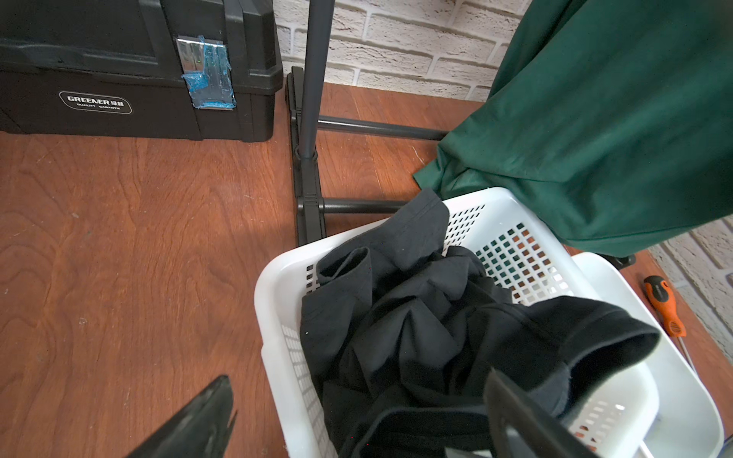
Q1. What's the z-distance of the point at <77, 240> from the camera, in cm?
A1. 28.7 cm from the camera.

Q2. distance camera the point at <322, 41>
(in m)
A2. The point at <322, 41> sits about 0.242 m away.

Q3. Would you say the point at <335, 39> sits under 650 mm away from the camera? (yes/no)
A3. yes

